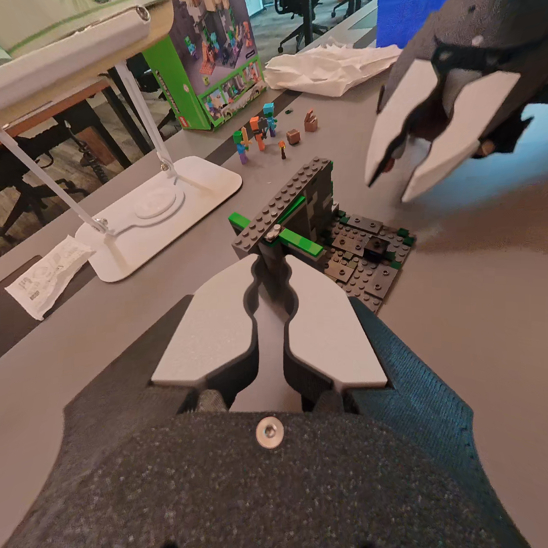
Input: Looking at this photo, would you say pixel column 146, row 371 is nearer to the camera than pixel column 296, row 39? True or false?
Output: True
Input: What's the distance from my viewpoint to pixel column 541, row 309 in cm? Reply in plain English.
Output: Pixel column 541, row 309 is at a depth of 16.6cm.
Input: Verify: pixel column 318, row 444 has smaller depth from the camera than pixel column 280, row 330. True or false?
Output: True
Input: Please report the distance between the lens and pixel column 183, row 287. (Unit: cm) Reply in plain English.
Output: Judging by eye, pixel column 183, row 287 is 24.7cm from the camera.
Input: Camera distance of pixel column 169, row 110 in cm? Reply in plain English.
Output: From the lens, pixel column 169, row 110 is about 228.1cm away.
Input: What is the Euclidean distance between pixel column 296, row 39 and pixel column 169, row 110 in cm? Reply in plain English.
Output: Going straight from pixel column 296, row 39 to pixel column 169, row 110 covers 204.1cm.
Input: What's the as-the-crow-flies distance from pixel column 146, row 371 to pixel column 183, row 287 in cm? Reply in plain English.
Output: The distance of pixel column 146, row 371 from pixel column 183, row 287 is about 19.4cm.
